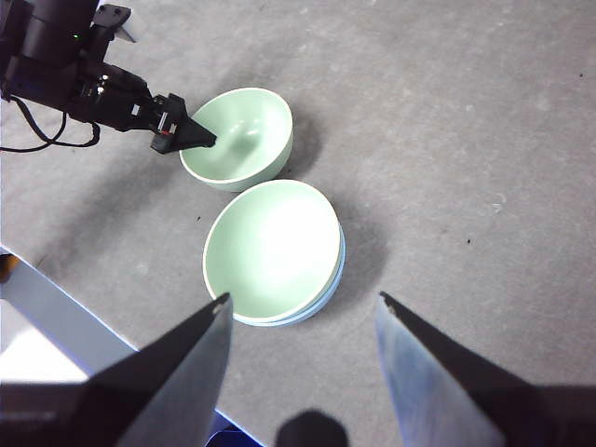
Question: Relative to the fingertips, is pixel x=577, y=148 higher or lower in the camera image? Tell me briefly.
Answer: Pixel x=577, y=148 is higher in the camera image.

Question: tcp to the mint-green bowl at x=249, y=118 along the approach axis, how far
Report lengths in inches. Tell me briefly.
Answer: The approach-axis offset between the TCP and the mint-green bowl at x=249, y=118 is 16.4 inches.

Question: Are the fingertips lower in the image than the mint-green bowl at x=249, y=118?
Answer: Yes.

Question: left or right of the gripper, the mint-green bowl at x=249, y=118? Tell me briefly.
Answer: Relative to my fingers, the mint-green bowl at x=249, y=118 is on my left.

